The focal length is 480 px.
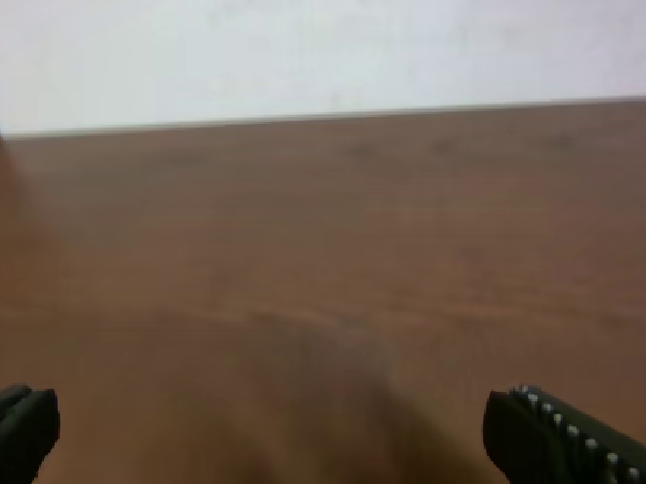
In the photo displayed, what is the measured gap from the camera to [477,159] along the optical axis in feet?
1.572

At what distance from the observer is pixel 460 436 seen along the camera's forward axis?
0.827 feet

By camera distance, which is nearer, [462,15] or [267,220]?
[267,220]

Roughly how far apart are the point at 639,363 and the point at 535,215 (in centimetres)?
15.0

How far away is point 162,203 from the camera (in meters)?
0.461

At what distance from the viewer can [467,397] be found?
0.270 m

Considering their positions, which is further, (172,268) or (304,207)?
(304,207)

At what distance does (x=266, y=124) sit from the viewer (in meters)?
0.593

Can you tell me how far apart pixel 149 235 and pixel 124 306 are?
0.092 meters

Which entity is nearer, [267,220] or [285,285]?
[285,285]

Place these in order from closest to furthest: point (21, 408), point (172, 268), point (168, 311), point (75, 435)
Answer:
point (21, 408), point (75, 435), point (168, 311), point (172, 268)

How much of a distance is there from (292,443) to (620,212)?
1.037 feet

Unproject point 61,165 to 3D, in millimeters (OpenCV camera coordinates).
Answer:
(-322, -94, 553)

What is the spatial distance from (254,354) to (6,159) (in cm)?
50.2

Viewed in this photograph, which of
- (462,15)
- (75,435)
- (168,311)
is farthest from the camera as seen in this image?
(462,15)

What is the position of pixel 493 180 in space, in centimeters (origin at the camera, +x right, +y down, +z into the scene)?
(15.3, -5.6, 44.8)

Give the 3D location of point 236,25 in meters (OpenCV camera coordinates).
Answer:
(-0.101, -0.252, 0.543)

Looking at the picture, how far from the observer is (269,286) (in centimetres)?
35.3

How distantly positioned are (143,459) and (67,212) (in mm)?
309

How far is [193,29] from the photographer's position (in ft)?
1.797

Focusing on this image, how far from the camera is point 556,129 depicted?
1.703ft

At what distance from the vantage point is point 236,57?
22.24 inches

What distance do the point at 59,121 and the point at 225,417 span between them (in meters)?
0.552
